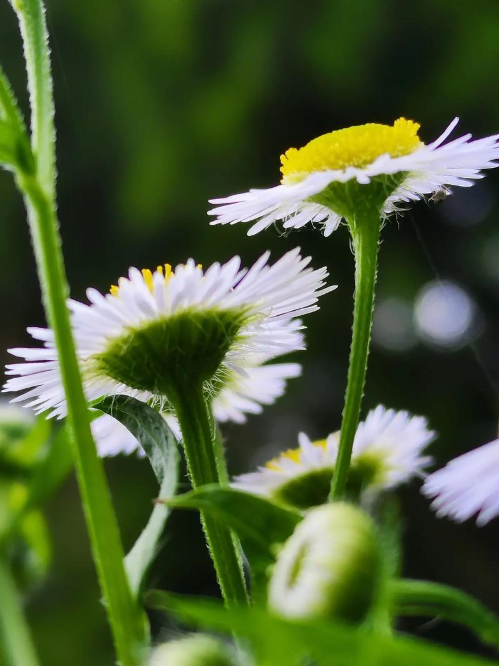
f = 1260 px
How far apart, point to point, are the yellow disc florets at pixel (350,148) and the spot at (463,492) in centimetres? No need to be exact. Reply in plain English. About 3 cm, straight-line.
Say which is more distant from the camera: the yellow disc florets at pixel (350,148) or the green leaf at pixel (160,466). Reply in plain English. The farther one is the yellow disc florets.
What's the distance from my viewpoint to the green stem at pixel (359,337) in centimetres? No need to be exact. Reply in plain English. Roughly 7 cm from the viewpoint.
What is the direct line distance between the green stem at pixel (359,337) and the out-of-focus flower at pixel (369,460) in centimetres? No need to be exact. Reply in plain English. I'd say 2 cm.
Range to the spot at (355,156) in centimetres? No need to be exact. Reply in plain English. I'd say 8 cm.
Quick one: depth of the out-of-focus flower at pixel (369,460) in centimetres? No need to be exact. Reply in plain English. Around 9 cm.
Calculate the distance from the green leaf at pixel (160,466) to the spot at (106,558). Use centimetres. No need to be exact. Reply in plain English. Somewhere around 1 cm.
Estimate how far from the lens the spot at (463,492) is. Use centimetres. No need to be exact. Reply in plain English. That's 6 cm.
